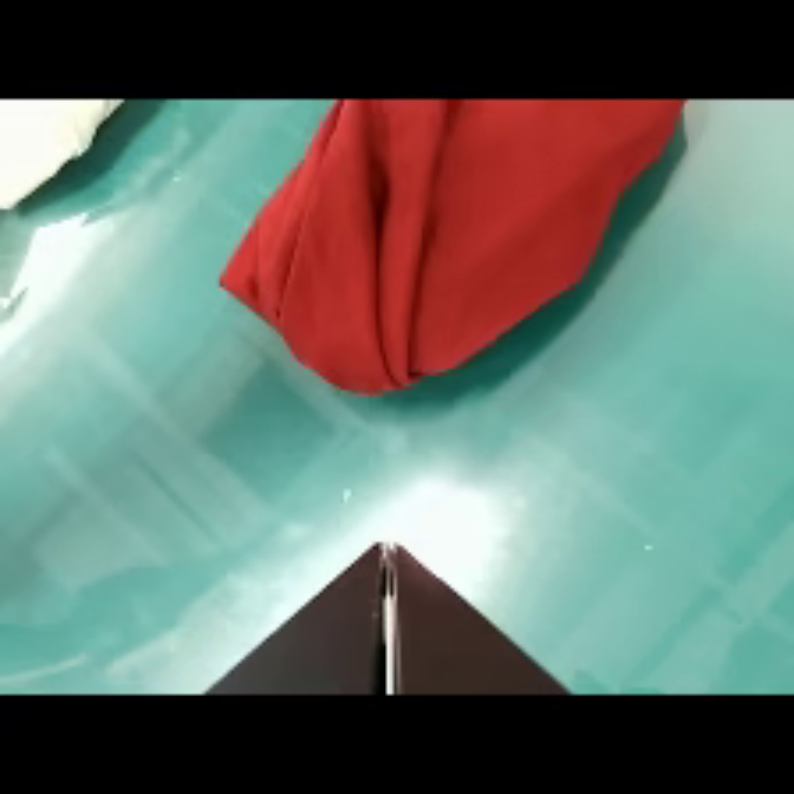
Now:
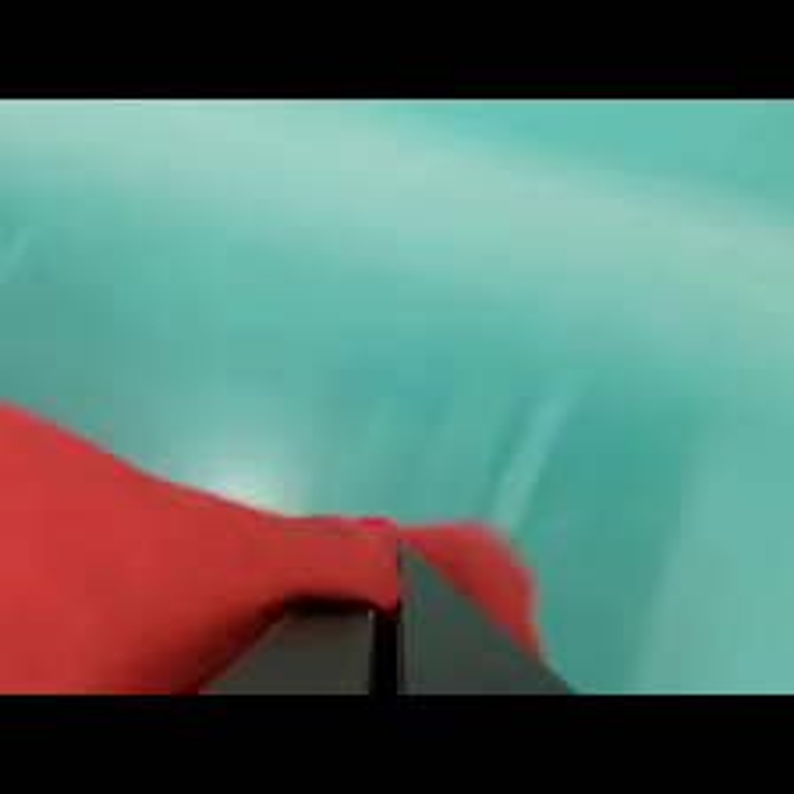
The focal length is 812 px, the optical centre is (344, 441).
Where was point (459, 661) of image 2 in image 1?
on the gripper
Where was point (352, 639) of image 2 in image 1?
on the gripper
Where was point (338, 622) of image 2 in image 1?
on the gripper
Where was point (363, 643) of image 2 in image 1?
on the gripper
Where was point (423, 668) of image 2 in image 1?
on the gripper
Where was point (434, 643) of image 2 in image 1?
on the gripper
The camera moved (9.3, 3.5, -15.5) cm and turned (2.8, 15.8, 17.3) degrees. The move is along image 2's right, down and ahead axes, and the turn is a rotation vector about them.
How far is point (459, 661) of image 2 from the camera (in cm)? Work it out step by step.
Match in image 1: it moves with the camera, so can't triangulate
Depth ≈ 11.2 cm
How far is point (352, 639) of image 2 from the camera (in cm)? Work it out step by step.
Match in image 1: it moves with the camera, so can't triangulate
Depth ≈ 12.2 cm
